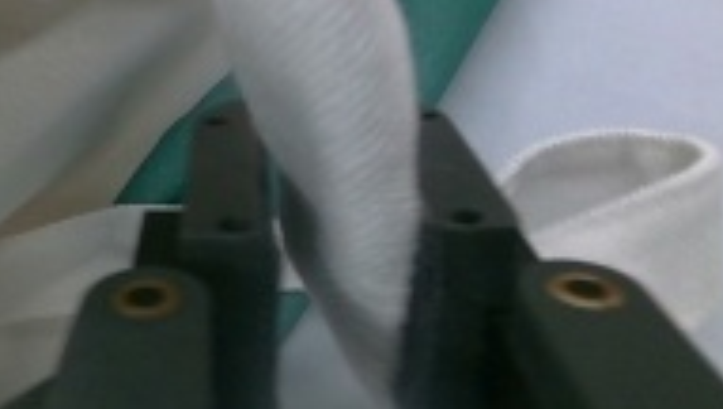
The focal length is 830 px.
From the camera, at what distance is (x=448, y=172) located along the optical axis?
0.089 meters

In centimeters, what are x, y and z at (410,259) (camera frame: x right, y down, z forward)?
(0.5, 0.5, 8.6)

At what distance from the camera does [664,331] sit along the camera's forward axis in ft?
0.232

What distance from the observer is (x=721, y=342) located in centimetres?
18.9

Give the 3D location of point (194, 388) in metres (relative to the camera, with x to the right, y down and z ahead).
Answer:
(-0.012, 0.013, 0.060)

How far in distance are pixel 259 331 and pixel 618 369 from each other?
32mm

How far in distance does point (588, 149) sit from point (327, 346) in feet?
0.243

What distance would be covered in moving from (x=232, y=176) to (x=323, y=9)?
0.074 ft

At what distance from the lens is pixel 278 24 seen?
0.075m

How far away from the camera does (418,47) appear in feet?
0.653

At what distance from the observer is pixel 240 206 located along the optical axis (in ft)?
0.268

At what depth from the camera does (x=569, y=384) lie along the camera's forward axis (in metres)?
0.065

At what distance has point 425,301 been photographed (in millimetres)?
83

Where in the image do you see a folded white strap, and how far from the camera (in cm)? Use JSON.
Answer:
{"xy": [319, 96], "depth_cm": 7.8}

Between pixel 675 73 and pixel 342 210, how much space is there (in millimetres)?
161
